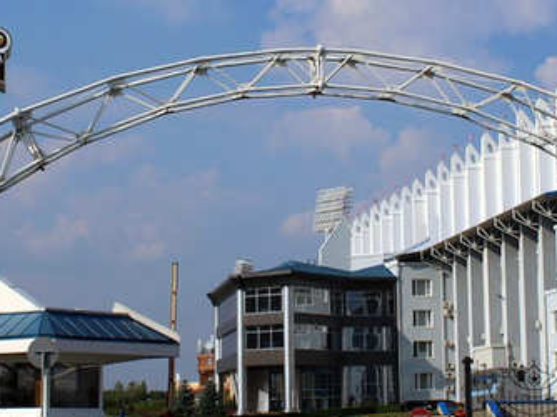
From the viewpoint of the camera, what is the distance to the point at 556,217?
72721mm

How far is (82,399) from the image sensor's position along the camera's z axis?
3015 centimetres

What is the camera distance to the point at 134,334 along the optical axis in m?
30.0

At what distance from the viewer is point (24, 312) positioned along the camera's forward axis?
2914 centimetres

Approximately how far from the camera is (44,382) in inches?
1111

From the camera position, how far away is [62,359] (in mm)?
28867

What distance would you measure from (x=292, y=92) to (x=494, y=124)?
682cm

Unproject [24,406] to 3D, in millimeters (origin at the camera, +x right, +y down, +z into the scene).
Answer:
(-6470, 5029, 29311)

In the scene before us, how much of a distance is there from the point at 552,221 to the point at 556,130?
6027 millimetres

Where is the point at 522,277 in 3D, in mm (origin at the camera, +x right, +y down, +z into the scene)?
(16564, 4696, 78124)

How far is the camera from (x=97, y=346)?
93.2 feet

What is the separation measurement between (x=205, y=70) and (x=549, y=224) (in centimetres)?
4701

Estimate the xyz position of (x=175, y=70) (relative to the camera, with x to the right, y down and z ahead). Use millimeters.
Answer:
(-2837, -3803, 32092)

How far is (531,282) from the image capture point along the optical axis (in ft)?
260

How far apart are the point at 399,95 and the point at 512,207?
4673cm

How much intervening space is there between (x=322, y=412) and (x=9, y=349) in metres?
50.2

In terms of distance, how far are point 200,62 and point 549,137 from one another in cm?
1204

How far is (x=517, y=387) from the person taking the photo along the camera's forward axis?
7582 centimetres
